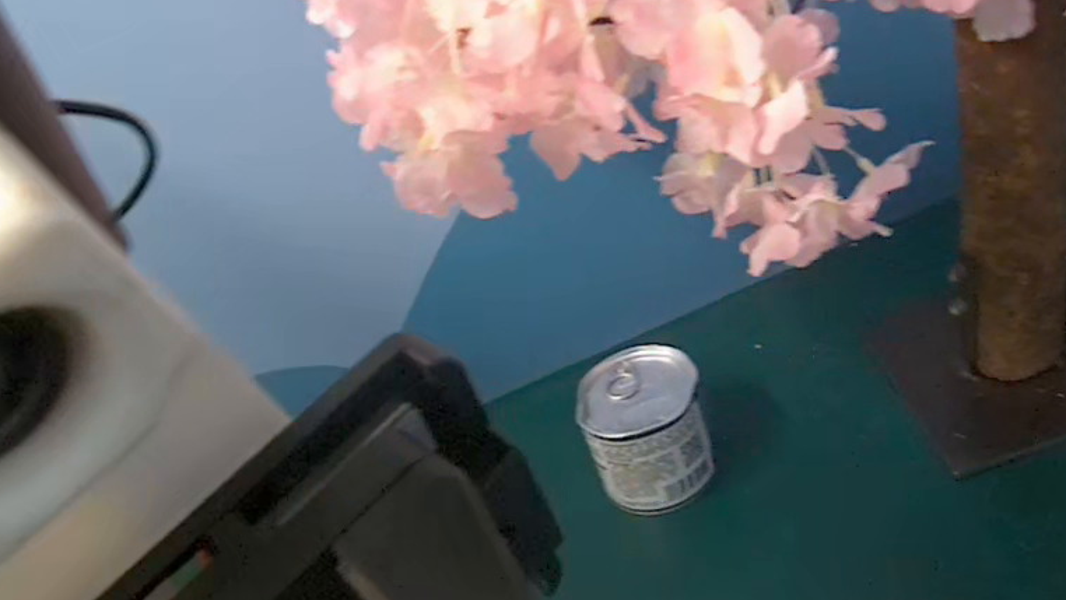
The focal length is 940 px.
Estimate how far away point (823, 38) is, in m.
0.322
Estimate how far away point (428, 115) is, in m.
0.346
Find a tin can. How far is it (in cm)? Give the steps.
Location: (641, 411)
Edges: (629, 349), (657, 511)
Span in pixels = √((657 − 629)² + (511 − 349)²) = 164 px
Actual span ≈ 9.6 cm
Distance = focal length × actual span / span in pixels = 940 × 9.6 / 164 = 55.0 cm
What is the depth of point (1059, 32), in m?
0.432
